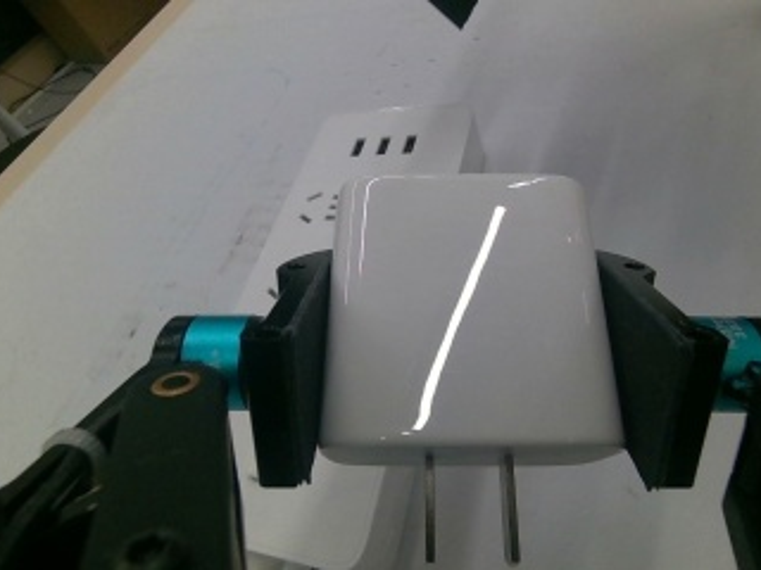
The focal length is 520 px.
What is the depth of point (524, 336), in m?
0.092
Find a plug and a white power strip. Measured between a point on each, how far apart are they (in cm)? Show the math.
Plug: at (472, 366), depth ≈ 9.0 cm
White power strip: at (324, 526), depth ≈ 15.9 cm
Difference across the image ≈ 7.1 cm
Depth difference = 15.9 − 9.0 = 6.9 cm
Straight-line distance = √(difference across the image² + depth difference²) = √(7.1² + 6.9²) = 9.9 cm
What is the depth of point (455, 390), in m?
0.088
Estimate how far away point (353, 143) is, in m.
0.272
